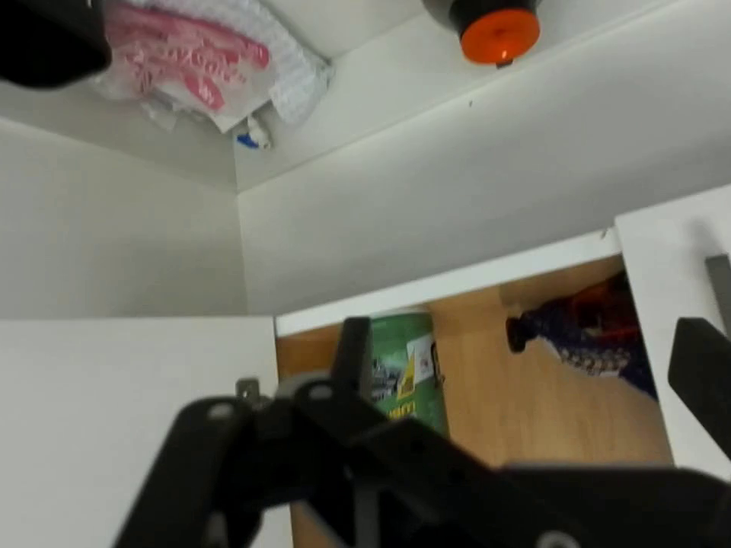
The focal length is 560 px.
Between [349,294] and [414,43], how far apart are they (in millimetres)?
385

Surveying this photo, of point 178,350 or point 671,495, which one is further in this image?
point 178,350

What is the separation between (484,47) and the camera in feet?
2.038

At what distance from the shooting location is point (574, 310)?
0.498 m

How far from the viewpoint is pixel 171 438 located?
10.3 cm

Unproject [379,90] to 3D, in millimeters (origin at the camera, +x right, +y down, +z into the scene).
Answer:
(22, -278, 849)

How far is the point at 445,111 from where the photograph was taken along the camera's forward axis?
0.787 m

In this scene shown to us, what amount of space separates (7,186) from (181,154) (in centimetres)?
26.9

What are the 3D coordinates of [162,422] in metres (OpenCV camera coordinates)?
(-0.157, 0.116, 0.451)

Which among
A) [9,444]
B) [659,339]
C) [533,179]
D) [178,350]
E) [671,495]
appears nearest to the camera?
[671,495]

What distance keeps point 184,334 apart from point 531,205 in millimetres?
438

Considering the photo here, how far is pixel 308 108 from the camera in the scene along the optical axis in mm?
884

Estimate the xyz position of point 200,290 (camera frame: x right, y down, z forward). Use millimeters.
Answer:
(-257, 26, 905)

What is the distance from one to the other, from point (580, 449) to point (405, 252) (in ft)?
1.128

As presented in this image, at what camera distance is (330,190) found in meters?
0.888

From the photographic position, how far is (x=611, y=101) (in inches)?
25.73

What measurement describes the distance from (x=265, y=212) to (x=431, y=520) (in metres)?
0.918

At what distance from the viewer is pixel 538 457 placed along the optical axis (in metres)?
0.654

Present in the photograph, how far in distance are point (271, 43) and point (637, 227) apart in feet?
2.042

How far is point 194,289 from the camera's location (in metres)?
0.900

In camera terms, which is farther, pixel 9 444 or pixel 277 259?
pixel 277 259

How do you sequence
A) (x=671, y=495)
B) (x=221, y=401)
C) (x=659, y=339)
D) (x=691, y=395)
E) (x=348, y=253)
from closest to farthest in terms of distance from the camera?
(x=671, y=495) → (x=221, y=401) → (x=691, y=395) → (x=659, y=339) → (x=348, y=253)

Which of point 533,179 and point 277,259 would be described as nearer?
point 533,179
